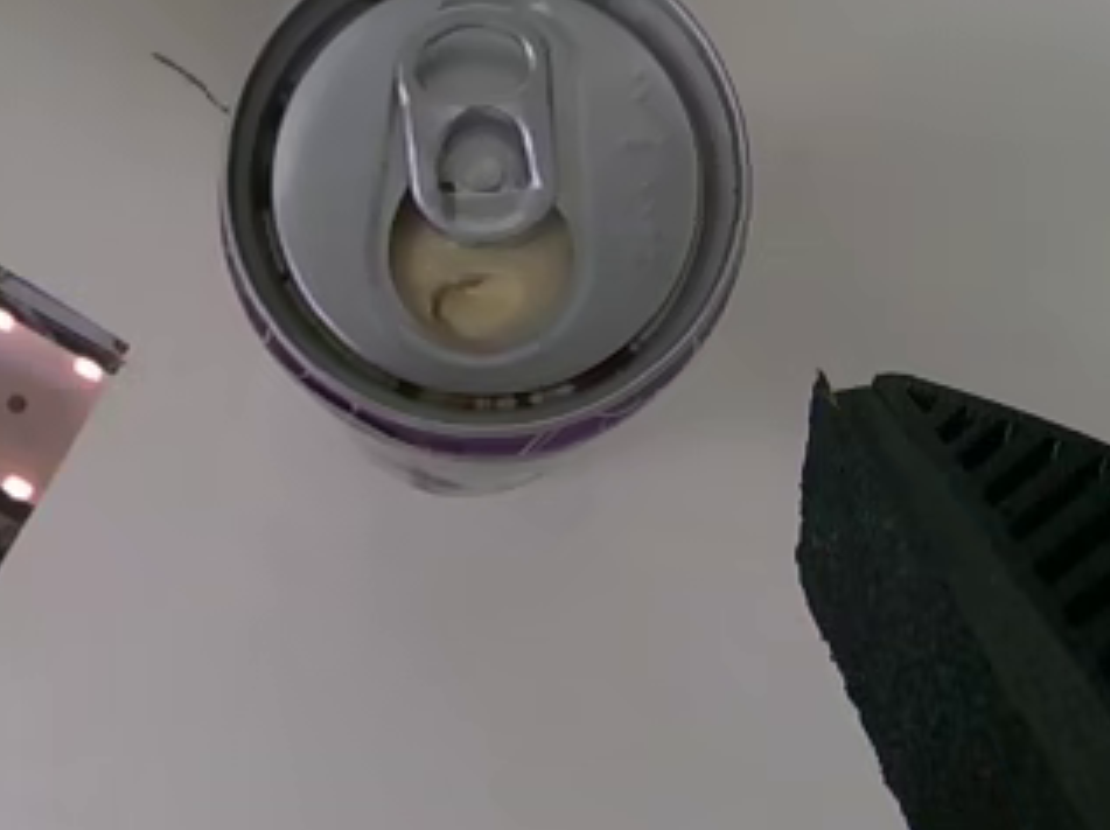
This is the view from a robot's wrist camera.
Measured across, the can comes to 2.2 inches.
The depth of the can is 5.5 inches.
